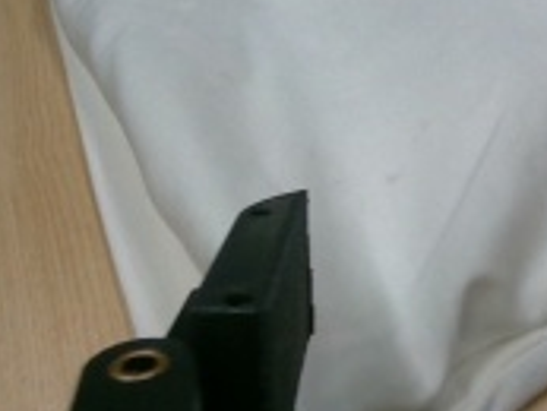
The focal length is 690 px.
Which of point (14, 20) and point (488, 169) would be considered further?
point (14, 20)

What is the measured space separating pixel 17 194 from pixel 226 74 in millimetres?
67

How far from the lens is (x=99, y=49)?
213 mm

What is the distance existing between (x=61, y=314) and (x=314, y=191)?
67 mm

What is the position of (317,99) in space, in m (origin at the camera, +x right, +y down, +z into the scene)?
(0.013, -0.029, 0.189)

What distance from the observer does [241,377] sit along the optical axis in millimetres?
75

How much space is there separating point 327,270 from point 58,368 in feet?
0.211

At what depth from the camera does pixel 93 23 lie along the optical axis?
22.2 cm

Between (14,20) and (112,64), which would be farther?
(14,20)

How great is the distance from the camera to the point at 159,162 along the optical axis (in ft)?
0.584

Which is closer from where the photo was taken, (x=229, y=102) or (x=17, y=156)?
(x=229, y=102)

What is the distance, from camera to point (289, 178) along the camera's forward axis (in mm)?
172

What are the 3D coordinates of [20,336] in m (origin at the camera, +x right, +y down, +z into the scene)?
(-0.058, 0.031, 0.170)

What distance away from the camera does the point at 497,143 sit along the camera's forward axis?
0.531 ft

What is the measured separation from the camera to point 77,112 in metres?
0.223

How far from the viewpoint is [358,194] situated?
6.49 inches

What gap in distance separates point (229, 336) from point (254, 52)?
5.68 inches

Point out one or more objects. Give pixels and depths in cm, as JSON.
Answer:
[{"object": "cloth", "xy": [384, 90], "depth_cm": 18.6}]
